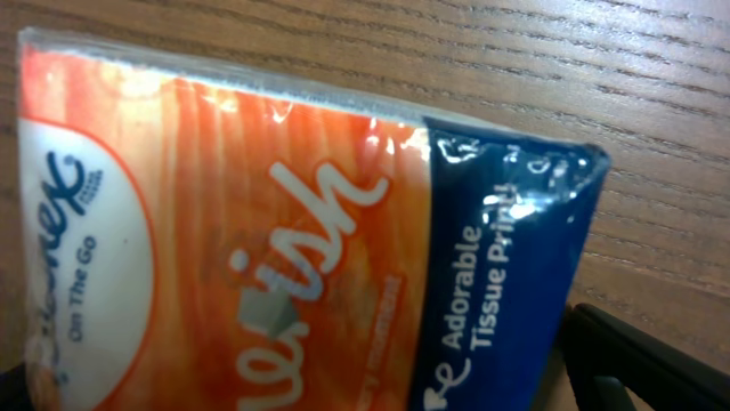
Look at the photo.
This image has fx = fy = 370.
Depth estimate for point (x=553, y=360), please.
9.8 centimeters.
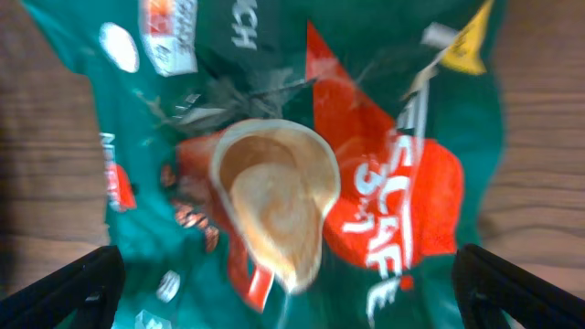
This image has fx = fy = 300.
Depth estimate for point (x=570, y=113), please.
16.3 centimeters.
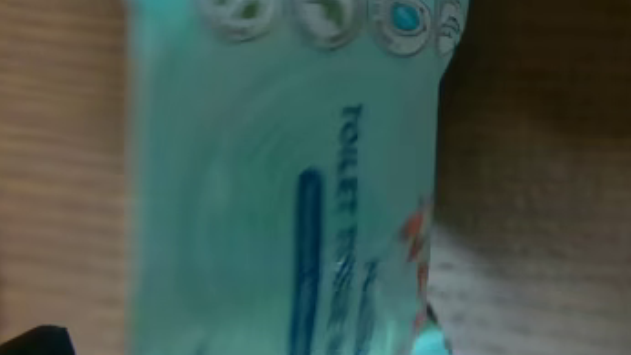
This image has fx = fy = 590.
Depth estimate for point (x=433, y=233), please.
14.7 centimeters.
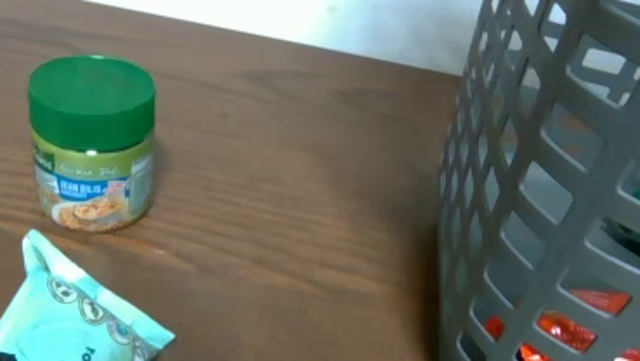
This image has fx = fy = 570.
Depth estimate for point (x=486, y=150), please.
26.6 centimeters.
